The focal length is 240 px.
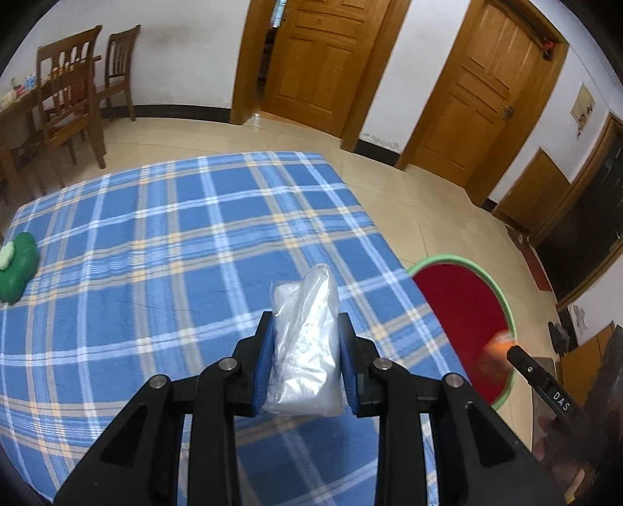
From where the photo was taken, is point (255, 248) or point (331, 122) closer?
point (255, 248)

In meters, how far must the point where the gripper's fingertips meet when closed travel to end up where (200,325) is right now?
0.096

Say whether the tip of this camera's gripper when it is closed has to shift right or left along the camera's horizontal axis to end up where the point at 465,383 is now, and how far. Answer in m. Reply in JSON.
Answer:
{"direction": "right", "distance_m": 0.052}

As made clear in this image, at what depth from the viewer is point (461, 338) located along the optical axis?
376 millimetres

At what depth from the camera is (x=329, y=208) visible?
291 millimetres

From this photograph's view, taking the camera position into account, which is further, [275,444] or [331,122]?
[331,122]

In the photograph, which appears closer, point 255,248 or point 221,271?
point 221,271

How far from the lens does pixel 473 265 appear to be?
1.050ft

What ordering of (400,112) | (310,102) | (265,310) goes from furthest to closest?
(310,102), (400,112), (265,310)

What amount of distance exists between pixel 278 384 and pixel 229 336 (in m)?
0.094

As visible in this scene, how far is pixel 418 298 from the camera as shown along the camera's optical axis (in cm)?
23.5

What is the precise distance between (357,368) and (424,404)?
0.028 metres

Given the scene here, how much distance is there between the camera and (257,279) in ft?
0.683

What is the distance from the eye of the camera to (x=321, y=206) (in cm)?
29.0

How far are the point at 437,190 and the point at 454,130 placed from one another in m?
0.585

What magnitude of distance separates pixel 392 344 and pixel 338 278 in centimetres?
8.1

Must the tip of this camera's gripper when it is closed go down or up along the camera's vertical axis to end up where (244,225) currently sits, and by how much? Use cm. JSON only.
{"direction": "up", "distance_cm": 6.8}

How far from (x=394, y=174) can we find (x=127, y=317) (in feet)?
5.969

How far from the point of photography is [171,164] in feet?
0.925

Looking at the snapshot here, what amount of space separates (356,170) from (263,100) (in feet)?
3.640

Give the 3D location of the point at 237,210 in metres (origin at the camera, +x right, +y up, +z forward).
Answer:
(-0.079, 0.053, 0.255)

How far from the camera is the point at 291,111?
1.769m

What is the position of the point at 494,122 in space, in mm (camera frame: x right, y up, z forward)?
(1637, 1194, 1375)

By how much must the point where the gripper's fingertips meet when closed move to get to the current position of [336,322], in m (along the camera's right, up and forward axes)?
(0.013, 0.004, -0.020)

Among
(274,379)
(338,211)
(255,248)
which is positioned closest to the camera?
(274,379)

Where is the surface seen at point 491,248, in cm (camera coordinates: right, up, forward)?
(139.2, 7.3, 144.7)

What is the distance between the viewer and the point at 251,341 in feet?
0.297
